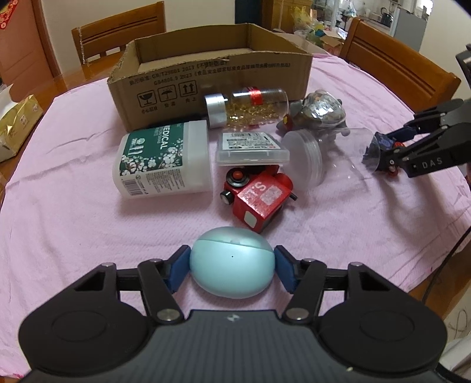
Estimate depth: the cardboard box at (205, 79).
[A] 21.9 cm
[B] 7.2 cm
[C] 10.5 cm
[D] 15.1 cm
A
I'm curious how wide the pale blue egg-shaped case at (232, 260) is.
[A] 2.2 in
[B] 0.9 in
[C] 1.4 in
A
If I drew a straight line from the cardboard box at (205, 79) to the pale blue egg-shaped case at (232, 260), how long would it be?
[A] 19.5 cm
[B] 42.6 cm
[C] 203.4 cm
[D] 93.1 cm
A
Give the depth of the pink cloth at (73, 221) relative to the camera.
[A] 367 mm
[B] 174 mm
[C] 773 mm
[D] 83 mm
B
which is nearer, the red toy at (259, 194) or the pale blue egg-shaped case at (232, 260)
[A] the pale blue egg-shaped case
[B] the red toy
A
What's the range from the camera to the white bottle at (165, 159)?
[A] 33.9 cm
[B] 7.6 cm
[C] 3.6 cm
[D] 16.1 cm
D
